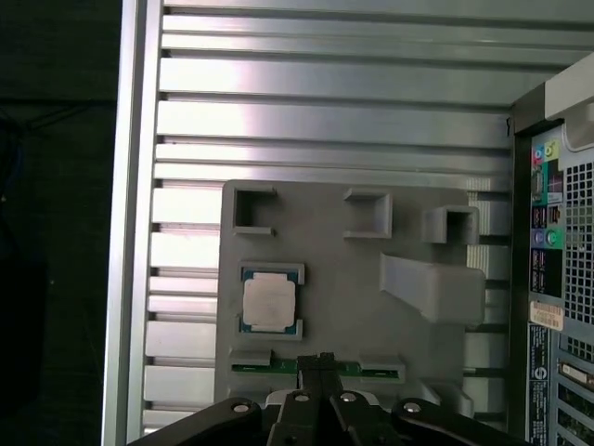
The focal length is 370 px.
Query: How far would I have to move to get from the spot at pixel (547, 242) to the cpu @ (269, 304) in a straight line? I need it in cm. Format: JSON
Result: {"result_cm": 23.0}
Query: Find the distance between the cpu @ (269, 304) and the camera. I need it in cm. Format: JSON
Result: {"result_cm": 30.8}
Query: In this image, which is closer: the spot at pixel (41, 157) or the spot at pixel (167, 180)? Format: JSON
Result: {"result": "spot at pixel (167, 180)"}
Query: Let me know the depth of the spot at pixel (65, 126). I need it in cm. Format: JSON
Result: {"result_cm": 118.6}
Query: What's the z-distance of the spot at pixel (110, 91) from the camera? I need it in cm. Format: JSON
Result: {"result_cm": 118.9}
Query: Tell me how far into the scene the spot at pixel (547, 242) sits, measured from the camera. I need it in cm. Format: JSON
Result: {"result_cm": 29.3}
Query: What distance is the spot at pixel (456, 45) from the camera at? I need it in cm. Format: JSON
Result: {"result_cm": 33.5}
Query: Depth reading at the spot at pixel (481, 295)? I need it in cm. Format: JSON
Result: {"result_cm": 18.4}
